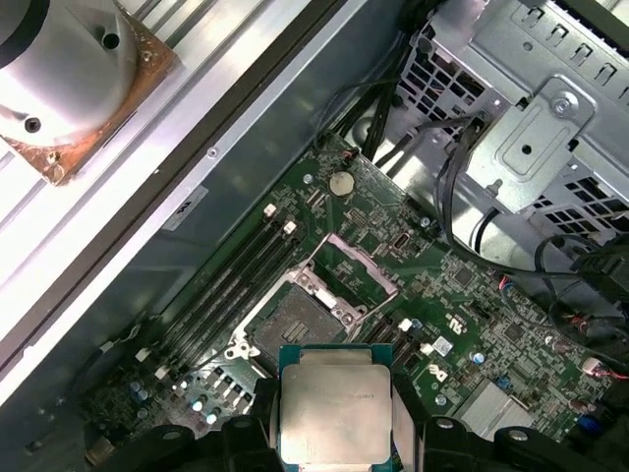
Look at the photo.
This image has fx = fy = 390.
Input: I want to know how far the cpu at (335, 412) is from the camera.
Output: 14.9 cm
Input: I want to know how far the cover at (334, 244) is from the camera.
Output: 31.3 cm
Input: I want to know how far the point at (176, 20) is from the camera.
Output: 35.2 cm
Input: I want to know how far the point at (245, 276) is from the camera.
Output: 31.1 cm
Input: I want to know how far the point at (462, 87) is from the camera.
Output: 26.2 cm
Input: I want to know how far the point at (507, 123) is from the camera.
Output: 23.6 cm
